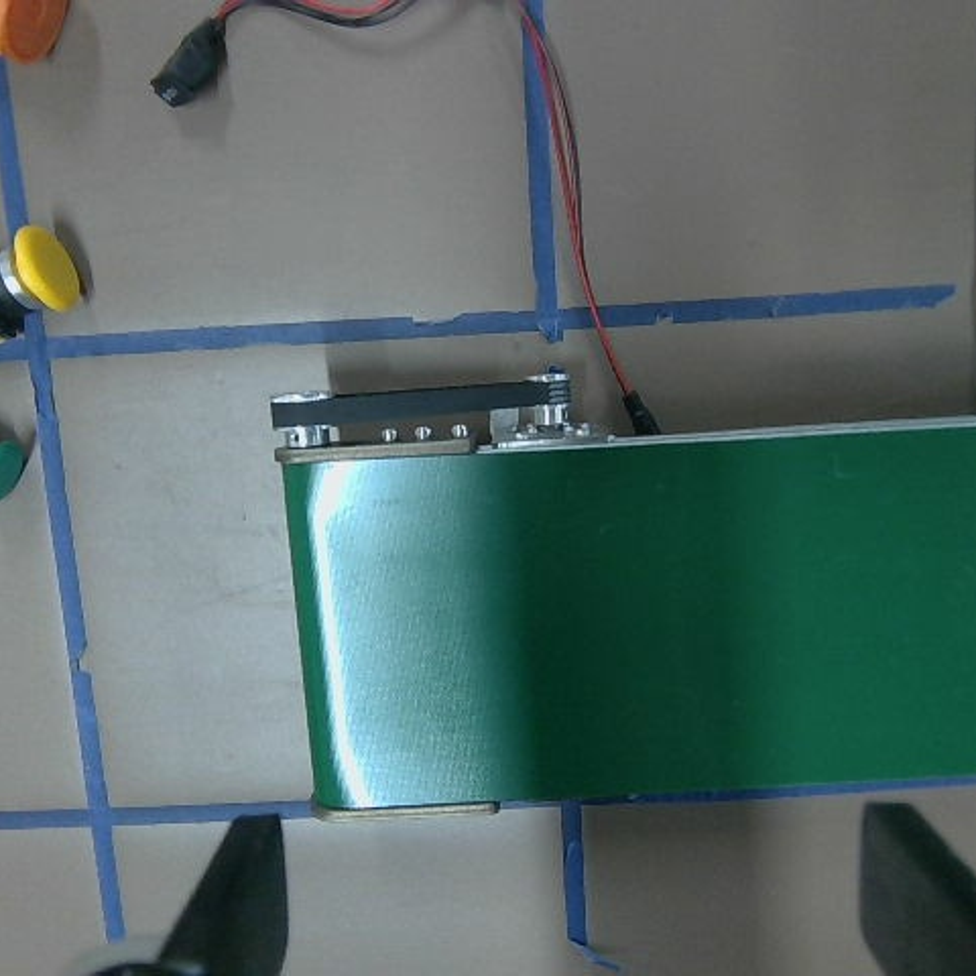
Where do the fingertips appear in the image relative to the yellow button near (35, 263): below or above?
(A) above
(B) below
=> B
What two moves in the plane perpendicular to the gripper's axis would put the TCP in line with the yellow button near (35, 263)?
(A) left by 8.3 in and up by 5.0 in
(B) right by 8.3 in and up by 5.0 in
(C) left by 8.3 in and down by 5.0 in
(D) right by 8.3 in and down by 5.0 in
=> A
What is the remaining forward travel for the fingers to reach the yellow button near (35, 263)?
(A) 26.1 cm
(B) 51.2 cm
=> A
